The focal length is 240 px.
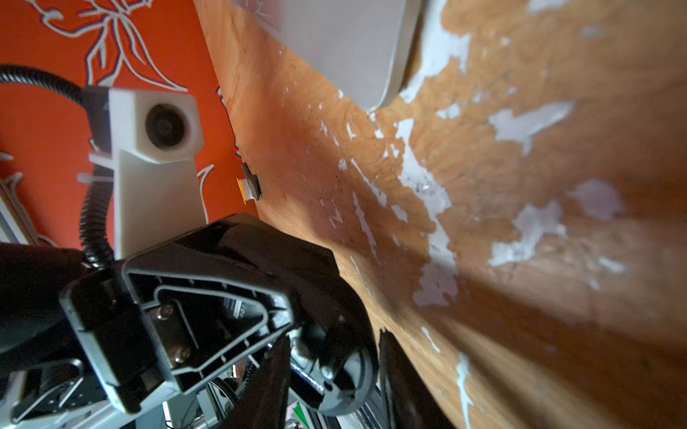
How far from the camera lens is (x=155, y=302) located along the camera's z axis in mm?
108

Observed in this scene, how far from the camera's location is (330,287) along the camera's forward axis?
9.9cm

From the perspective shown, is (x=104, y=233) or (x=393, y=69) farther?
(x=104, y=233)

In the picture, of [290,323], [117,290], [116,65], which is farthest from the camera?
[116,65]

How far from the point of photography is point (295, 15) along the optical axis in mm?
103

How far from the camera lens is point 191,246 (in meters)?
0.13

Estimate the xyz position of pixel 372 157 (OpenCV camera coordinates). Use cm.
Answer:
(1.5, -2.0, 10.1)

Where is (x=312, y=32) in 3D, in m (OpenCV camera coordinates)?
(-0.010, -0.066, 0.096)

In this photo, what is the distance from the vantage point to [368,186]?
0.11m

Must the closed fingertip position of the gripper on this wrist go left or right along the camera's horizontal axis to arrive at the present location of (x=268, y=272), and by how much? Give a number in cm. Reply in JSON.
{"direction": "left", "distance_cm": 2.9}

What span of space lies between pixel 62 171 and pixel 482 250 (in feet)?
2.33

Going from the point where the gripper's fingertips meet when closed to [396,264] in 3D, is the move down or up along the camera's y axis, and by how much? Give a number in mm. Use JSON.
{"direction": "up", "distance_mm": 28}

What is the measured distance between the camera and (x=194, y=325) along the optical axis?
0.12 m

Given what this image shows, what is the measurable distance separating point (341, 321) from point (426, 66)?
83 millimetres

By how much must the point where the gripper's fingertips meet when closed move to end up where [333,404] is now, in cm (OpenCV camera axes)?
(-0.2, 2.4, 0.3)

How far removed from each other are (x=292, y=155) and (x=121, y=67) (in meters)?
0.55

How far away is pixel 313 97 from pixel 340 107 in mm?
29

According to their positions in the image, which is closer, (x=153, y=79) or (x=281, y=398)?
(x=281, y=398)

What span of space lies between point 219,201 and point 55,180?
29.0cm

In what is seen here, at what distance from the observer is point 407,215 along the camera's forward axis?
92 mm

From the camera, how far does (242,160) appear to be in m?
0.61

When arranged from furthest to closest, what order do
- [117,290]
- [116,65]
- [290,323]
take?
1. [116,65]
2. [117,290]
3. [290,323]

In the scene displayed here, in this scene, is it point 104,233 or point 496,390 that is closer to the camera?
point 496,390

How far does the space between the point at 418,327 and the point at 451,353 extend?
0.058ft

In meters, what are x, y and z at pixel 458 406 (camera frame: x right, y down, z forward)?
(0.050, 0.076, 0.099)

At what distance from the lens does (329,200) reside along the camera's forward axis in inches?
6.26

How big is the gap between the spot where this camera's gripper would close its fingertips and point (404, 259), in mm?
42
